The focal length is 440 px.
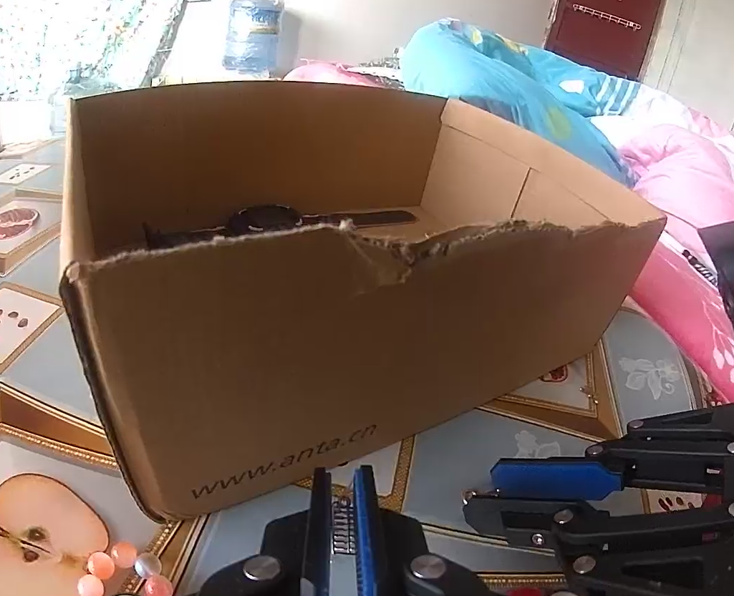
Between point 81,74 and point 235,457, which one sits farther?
point 81,74

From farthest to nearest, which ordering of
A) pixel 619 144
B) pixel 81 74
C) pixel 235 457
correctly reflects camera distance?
pixel 81 74 > pixel 619 144 > pixel 235 457

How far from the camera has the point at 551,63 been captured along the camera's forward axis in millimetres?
825

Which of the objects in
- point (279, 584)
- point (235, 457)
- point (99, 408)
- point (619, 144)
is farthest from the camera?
point (619, 144)

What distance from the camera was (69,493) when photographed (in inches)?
5.24

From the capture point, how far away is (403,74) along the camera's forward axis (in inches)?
25.61

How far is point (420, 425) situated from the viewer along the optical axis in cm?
19.4

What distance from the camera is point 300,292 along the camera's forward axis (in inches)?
4.02

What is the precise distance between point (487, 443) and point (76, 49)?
7.111 ft

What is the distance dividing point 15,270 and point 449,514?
31.0 cm

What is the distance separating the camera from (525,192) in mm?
319

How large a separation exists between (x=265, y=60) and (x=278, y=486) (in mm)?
2085

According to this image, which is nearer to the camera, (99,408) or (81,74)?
(99,408)

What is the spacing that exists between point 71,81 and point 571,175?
205.2cm

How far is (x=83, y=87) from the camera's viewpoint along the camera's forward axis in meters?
1.46

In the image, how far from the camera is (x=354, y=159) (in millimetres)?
352

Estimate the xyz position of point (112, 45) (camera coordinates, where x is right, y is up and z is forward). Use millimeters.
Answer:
(-1083, 1208, 1506)

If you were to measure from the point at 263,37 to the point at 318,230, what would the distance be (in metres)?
2.05

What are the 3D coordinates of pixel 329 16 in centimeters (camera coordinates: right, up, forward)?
(-15.7, 148.5, 194.6)

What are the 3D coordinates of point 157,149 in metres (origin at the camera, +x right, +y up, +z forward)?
(-0.133, 0.103, 0.255)

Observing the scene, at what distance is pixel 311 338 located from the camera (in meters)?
0.11

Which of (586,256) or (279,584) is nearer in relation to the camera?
(279,584)

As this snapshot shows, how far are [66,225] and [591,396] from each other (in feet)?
0.94
